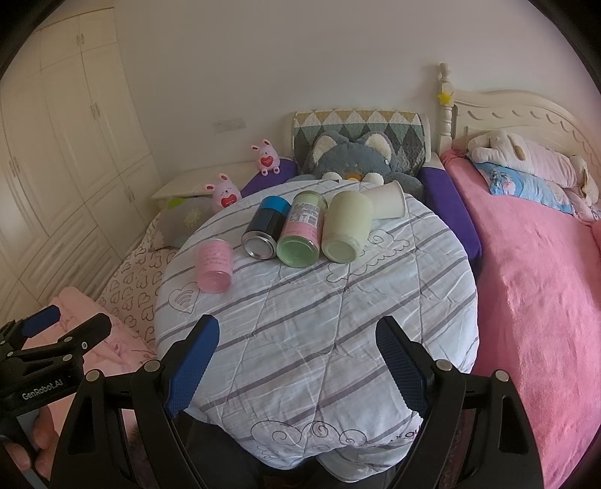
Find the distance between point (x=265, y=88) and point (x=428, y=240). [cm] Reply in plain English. Between point (x=265, y=88) and point (x=428, y=240), the distance is 128.0 cm.
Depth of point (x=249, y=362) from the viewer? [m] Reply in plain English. Point (x=249, y=362) is at a depth of 0.262 m.
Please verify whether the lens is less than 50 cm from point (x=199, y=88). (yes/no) no
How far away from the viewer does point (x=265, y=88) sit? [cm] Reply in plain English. Point (x=265, y=88) is at a depth of 109.0 cm.
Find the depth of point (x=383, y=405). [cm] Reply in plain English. From where the picture was taken, point (x=383, y=405) is about 19.6 cm away.
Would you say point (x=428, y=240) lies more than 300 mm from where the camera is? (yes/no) yes
